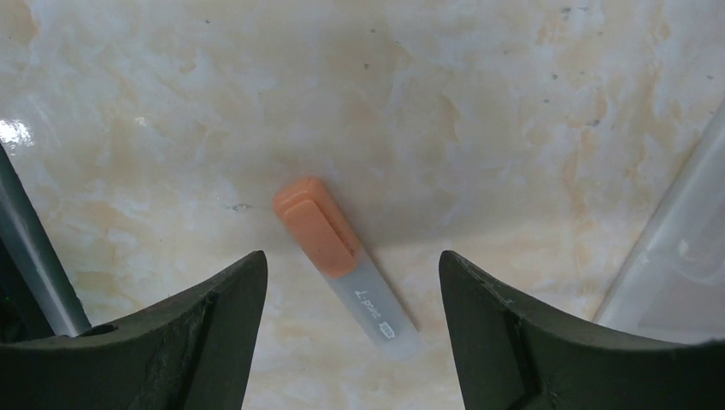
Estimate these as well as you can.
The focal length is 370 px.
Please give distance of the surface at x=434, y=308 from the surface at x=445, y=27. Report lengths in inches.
Around 5.6 in.

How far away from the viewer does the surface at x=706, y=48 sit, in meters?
Around 0.157 m.

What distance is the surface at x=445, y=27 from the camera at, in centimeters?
Around 14.1 cm.

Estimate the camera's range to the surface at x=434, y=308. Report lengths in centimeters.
Around 20.8 cm.

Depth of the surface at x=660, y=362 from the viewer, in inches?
Around 1.7 in.

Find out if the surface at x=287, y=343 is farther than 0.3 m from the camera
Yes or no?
No.

